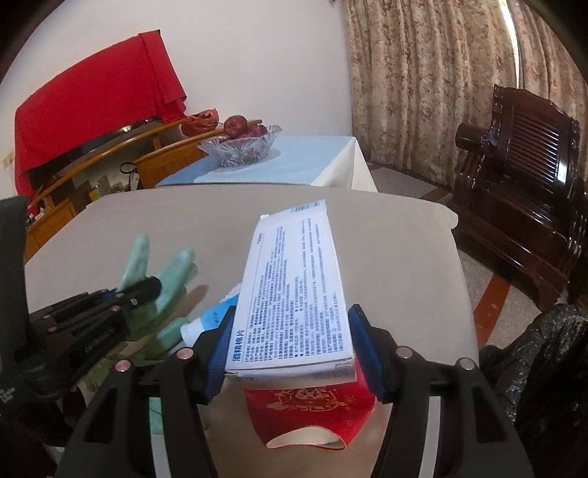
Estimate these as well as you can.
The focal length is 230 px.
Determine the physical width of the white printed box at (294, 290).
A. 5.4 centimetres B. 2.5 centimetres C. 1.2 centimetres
A.
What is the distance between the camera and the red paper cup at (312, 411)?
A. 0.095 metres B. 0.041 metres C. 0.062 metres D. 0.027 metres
A.
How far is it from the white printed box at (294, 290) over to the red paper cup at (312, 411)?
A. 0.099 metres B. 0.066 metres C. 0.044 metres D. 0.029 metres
B.
